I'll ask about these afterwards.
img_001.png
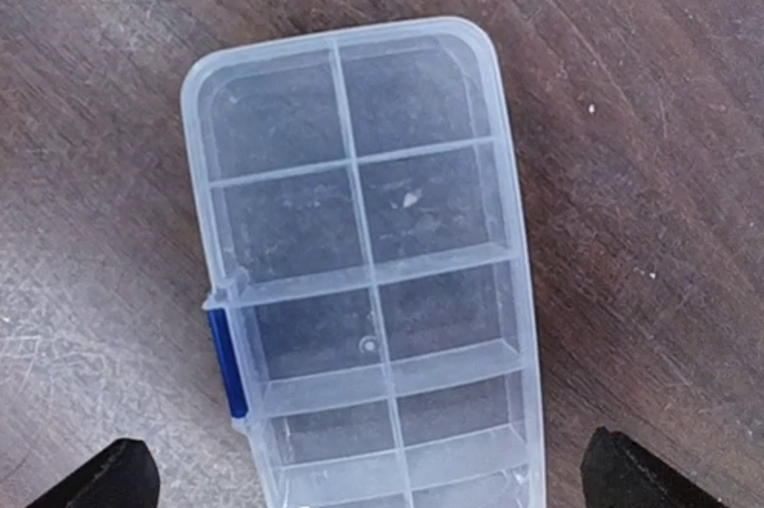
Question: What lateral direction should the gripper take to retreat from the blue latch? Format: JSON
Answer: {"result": "right"}

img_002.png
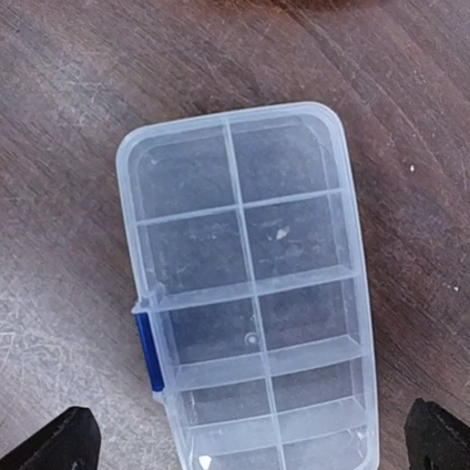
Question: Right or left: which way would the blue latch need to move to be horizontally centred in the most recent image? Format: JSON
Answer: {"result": "right"}

